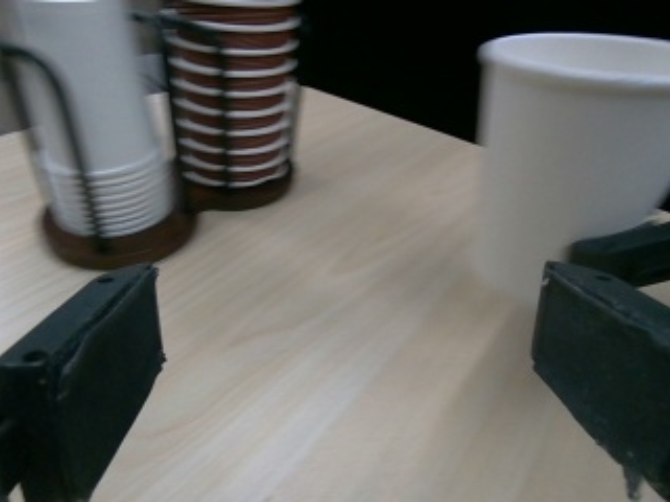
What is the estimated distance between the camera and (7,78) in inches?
9.61

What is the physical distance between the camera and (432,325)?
27.2 cm

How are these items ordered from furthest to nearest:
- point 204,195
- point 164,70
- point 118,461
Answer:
1. point 204,195
2. point 164,70
3. point 118,461

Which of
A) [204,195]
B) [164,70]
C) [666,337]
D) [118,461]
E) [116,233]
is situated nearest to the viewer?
[666,337]

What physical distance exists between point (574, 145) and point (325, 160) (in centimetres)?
28.9

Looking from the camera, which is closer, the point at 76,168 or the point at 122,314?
the point at 122,314

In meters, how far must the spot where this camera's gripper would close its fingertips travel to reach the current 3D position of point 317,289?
0.173

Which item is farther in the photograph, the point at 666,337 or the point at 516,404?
the point at 516,404

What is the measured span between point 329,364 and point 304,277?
0.232ft

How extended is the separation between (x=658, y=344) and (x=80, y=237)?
0.298 metres

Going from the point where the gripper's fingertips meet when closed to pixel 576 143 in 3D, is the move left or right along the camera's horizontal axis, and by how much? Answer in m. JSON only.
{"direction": "right", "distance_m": 0.076}

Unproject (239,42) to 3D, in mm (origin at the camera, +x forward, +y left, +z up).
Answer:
(281, 60, 131)

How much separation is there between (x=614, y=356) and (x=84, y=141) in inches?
10.28

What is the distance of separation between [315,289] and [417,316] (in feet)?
0.212

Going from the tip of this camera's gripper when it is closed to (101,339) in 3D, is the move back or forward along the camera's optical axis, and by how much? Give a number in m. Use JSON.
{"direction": "back", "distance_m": 0.044}

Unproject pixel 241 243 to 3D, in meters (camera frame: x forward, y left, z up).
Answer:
(0.313, 0.065, 0.005)

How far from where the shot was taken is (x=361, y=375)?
0.238m

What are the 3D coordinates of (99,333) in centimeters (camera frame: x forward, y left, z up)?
(6.9, 3.7, -1.3)

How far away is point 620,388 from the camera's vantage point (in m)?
0.074

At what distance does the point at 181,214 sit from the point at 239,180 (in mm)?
52

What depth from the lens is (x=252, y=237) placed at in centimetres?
31.9

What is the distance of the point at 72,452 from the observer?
62mm

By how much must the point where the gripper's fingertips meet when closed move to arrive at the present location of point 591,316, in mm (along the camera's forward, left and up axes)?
(-33, -41, -4)

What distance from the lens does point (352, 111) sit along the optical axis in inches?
20.77

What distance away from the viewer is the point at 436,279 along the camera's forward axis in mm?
306

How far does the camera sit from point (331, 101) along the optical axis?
0.549m
